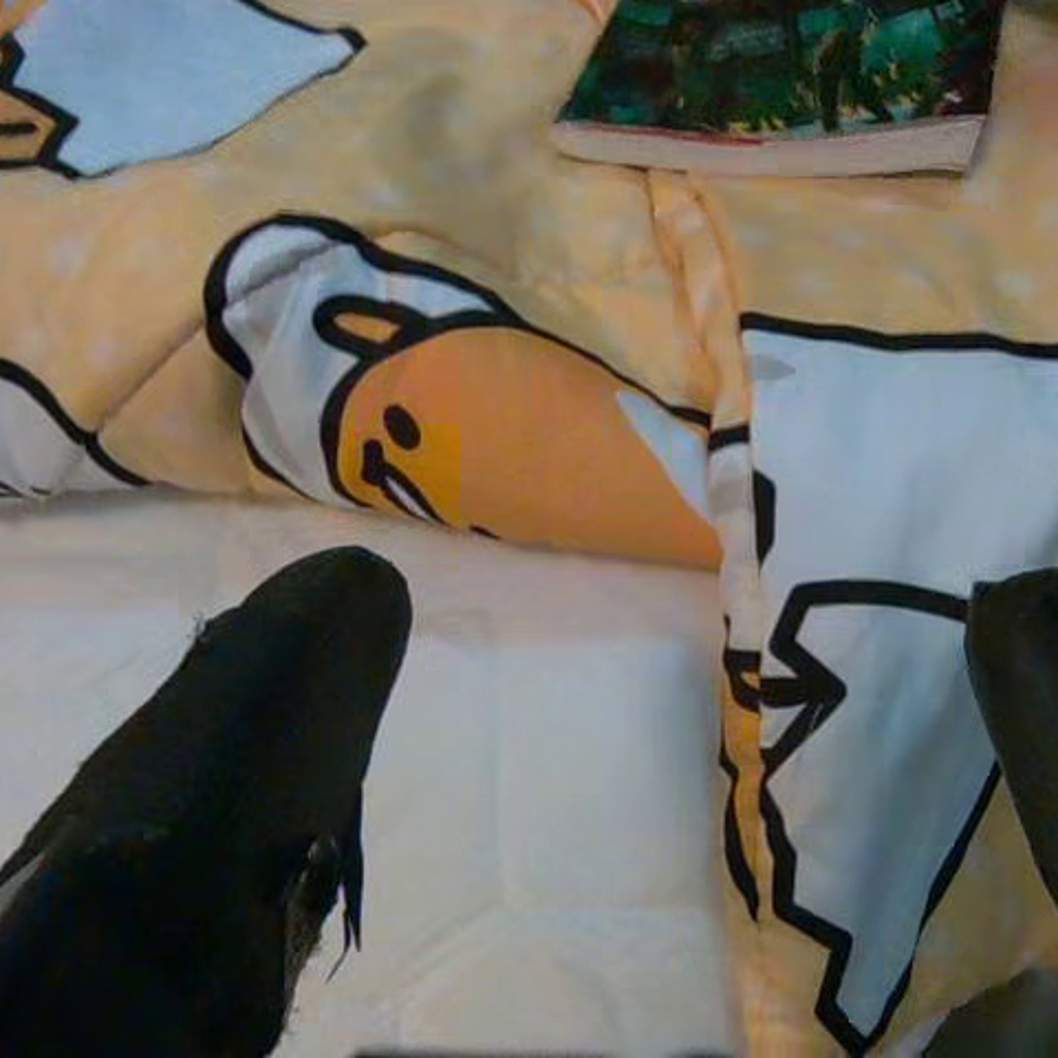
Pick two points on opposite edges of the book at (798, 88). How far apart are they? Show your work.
Actual span ≈ 13.8 cm
Opposite edges: (574, 88), (990, 88)
Span in pixels = 990 - 574 = 416 px
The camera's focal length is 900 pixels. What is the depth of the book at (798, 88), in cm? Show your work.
Distance from the camera = focal length × actual span / span in pixels = 900 × 13.8 / 416 = 29.9 cm
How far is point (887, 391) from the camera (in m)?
0.23
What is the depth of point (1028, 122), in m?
0.28
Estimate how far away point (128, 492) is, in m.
0.31
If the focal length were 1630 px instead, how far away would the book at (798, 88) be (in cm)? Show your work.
Distance from the camera = focal length × actual span / span in pixels = 1630 × 13.8 / 416 = 54.1 cm
